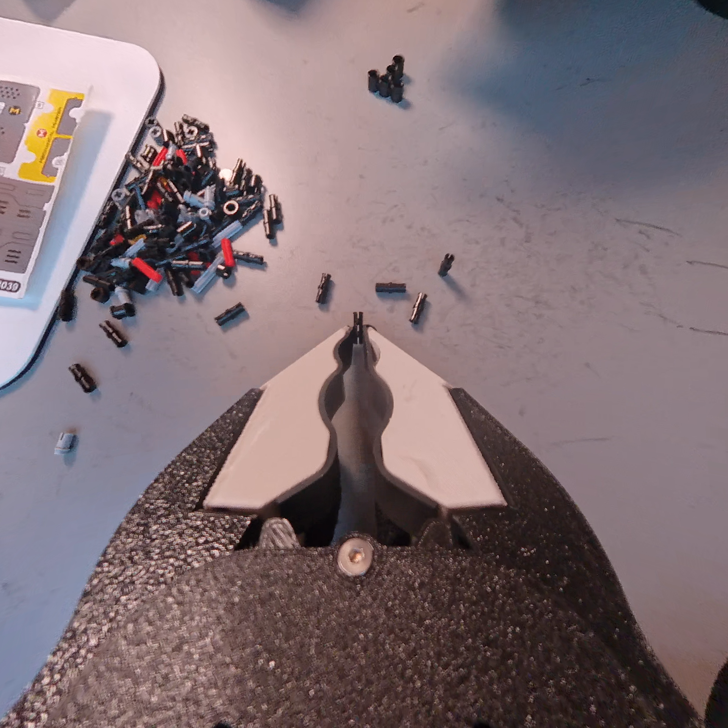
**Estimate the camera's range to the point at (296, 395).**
Looks like 9cm.

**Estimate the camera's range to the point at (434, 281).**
Looks like 16cm.

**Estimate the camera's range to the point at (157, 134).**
Looks like 18cm.

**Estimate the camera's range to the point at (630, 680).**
Looks like 4cm.

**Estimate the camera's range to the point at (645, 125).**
Looks like 18cm.

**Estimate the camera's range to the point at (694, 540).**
Looks like 14cm.

